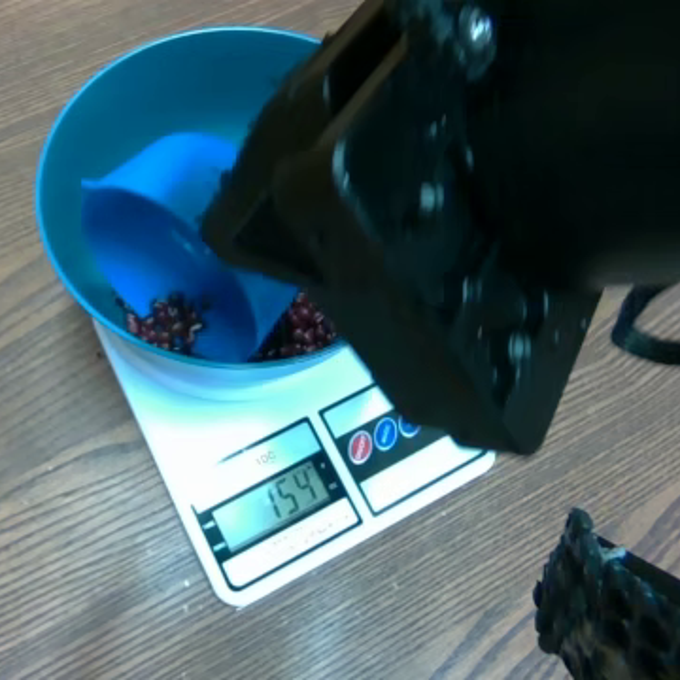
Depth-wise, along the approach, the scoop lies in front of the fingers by 13.0 centimetres.
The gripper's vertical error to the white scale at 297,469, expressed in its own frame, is 10.8 centimetres down.
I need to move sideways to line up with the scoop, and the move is 3.8 centimetres to the left.
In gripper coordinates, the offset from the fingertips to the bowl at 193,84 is 3.4 centimetres to the left, 5.4 centimetres up and 24.8 centimetres forward.
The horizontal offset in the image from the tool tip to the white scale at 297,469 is 1.6 centimetres to the right.
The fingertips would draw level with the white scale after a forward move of 16.1 centimetres.
